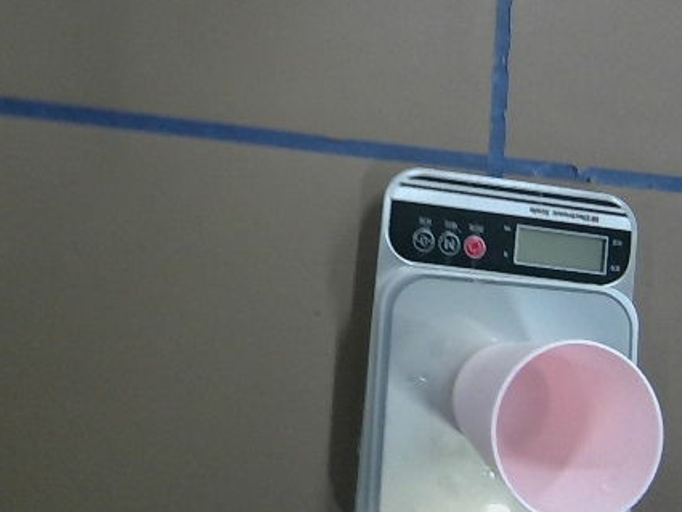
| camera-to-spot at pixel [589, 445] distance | 35.4 cm. |
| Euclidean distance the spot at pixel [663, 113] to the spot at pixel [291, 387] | 25.5 cm. |
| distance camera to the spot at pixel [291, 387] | 39.5 cm. |
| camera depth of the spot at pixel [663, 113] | 41.6 cm. |
